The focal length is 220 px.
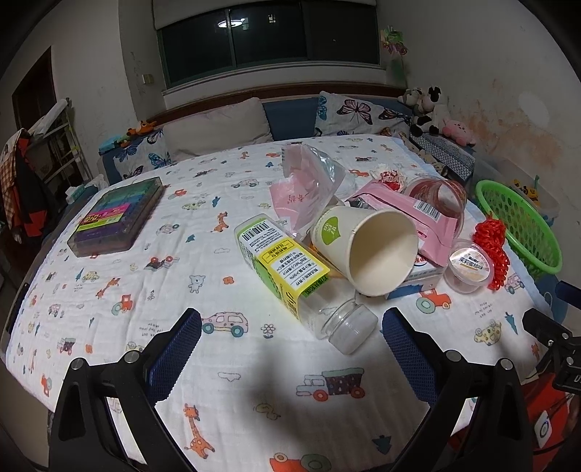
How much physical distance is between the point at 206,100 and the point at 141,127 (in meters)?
0.49

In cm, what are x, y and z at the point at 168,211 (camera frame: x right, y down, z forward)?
(-23.5, -6.9, 38.4)

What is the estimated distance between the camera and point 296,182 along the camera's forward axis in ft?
0.78

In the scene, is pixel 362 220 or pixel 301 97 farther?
pixel 301 97

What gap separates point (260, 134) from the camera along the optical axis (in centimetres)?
110.1

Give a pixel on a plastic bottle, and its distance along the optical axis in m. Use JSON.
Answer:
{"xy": [291, 276], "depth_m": 0.176}

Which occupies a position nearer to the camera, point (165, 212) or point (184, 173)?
point (165, 212)

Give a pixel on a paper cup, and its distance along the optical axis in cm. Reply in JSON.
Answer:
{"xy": [367, 251], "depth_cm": 17.8}

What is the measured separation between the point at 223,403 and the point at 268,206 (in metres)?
0.28

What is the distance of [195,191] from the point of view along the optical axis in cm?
42.2

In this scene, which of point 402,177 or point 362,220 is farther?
point 402,177

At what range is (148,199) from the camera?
0.39 m

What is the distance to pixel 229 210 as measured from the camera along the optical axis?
0.35 m

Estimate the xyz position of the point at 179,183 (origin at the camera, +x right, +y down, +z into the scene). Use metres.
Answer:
(-0.257, -0.149, 0.463)

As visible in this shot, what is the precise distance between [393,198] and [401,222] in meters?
0.07

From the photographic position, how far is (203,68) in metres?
1.43

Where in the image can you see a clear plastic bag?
(309, 185)

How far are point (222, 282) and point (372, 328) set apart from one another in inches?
6.56

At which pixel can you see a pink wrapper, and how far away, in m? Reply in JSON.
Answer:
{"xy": [437, 226], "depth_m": 0.185}

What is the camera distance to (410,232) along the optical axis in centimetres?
16.1

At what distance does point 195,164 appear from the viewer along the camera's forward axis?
539mm
